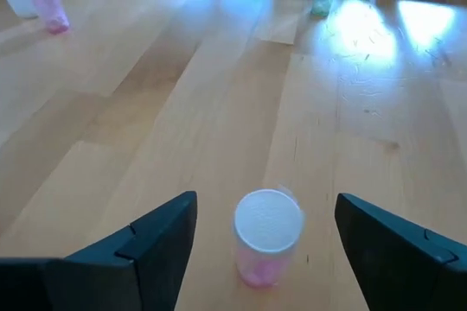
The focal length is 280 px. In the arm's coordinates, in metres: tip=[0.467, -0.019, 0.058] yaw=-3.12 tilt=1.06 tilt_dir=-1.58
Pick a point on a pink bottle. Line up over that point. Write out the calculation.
Pink bottle: pixel (265, 235)
Going straight down, the gripper lands at: (267, 207)
Gap right in the image ≈ -0.001 m
Gap up in the image ≈ -0.012 m
Image right, in the arm's axes = (cos(yaw), sin(yaw)) = (cos(-3.12), sin(-3.12)) = (-1.000, -0.022)
Image up, in the arm's axes = (-sin(yaw), cos(yaw)) = (0.022, -1.000)
Move = gap right × image right + gap up × image up = -0.001 × (-1.000, -0.022) + (-0.012) × (0.022, -1.000) = (0.001, 0.012) m
Goal = tip + move = (0.467, -0.019) + (0.001, 0.012) = (0.468, -0.007) m
Distance to move = √(0.001² + 0.012²) = 0.012 m
Lined up to begin with (within 0.02 m)? 0.012 < 0.02, so yes
